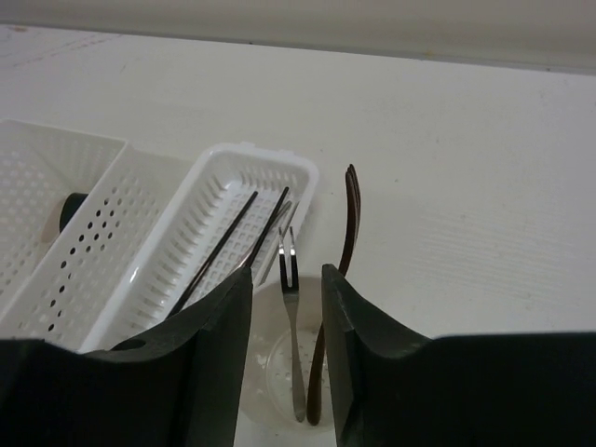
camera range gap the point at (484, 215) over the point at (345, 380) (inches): 8.3
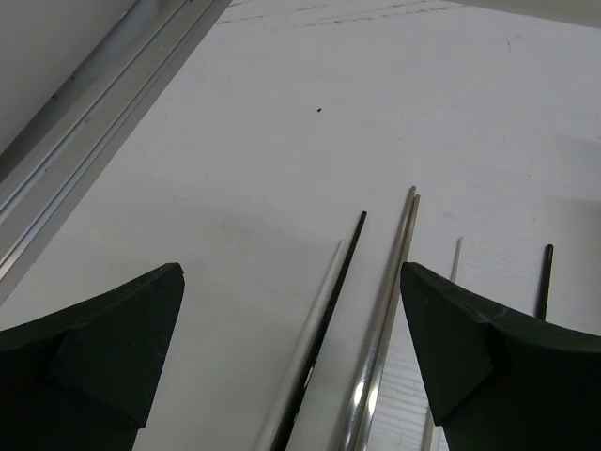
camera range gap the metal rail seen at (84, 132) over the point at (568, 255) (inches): 2.5
